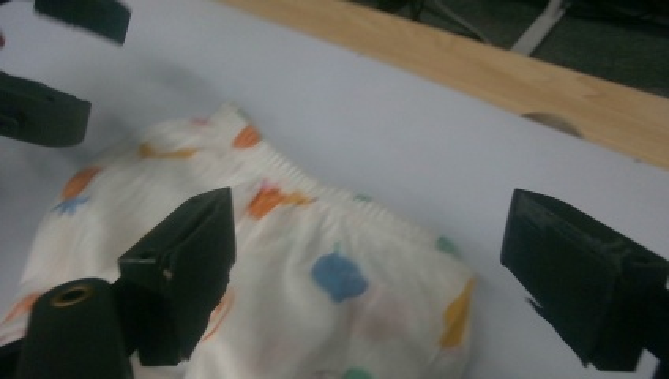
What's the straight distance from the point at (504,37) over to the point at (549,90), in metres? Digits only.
1.265
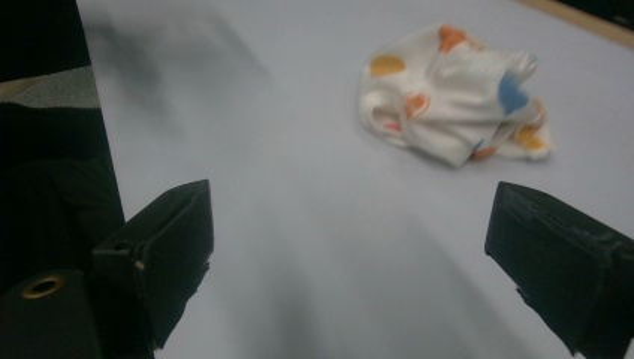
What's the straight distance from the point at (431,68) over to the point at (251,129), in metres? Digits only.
0.143
